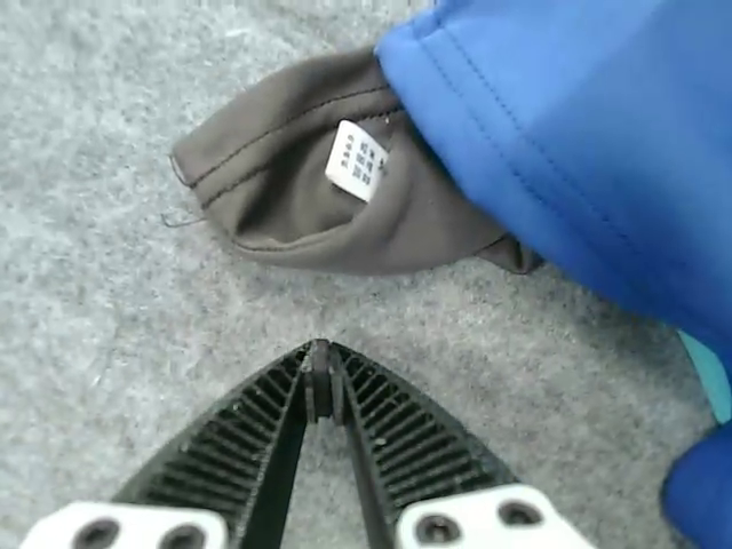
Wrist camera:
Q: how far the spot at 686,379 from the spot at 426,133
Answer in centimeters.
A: Estimated: 10.0cm.
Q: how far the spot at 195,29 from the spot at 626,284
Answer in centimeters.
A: Estimated: 13.0cm.
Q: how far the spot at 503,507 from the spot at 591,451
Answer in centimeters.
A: Estimated: 7.8cm.
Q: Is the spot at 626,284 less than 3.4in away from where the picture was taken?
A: nope
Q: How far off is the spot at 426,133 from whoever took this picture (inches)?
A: It's roughly 4.8in from the lens.
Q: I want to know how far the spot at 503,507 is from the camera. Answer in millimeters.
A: Depth: 76mm.
